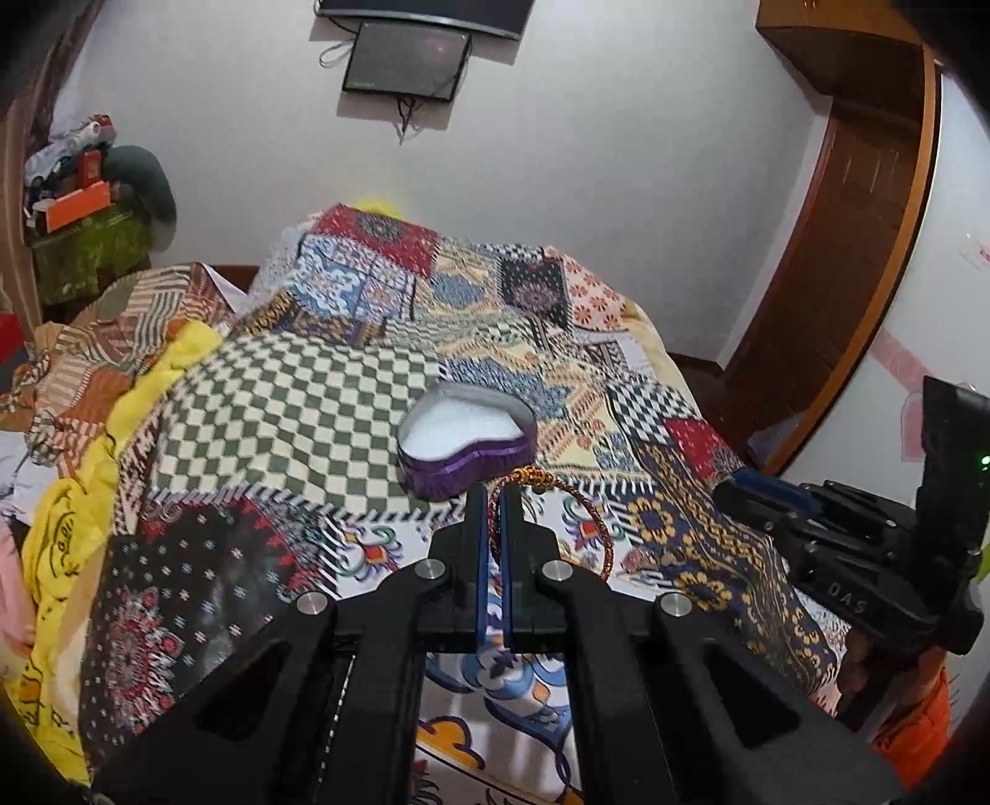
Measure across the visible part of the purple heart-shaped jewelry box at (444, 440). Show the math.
True span ≈ 10.1 cm
Endpoints: (398, 461), (525, 404)
Apparent span = sqrt((525 - 398)^2 + (461 - 404)^2) = 139 px
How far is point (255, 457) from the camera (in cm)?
22.3
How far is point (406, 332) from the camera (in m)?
0.478
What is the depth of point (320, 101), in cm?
93.2
